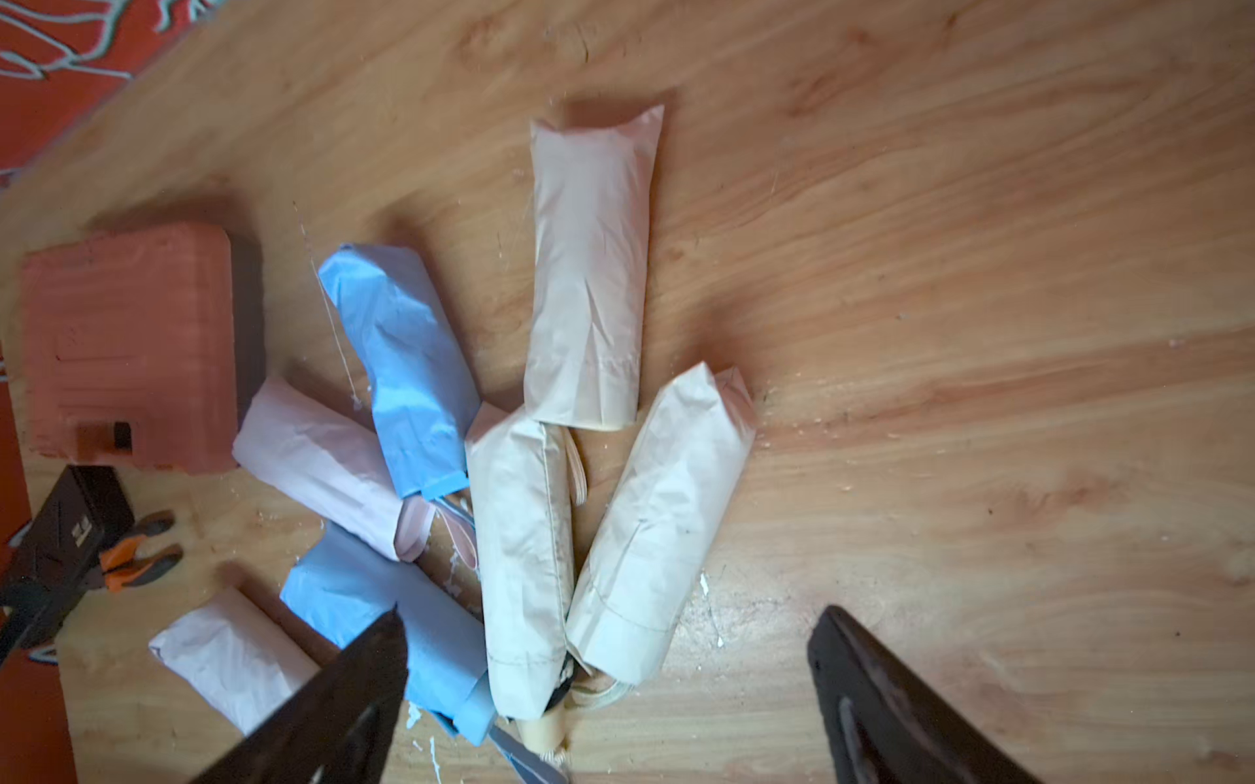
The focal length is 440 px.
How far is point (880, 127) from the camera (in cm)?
23.1
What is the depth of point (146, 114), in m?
0.443
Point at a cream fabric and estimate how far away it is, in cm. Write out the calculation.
Position in the image: (590, 164)
Endpoints: (536, 260), (645, 269)
Apparent span = √((645 - 536)² + (269 - 260)²) = 109 px
Real span ≈ 6.3 cm
Depth = focal length × real span / apparent span = 440 × 6.3 / 109 = 25.4 cm
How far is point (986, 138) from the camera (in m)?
0.216
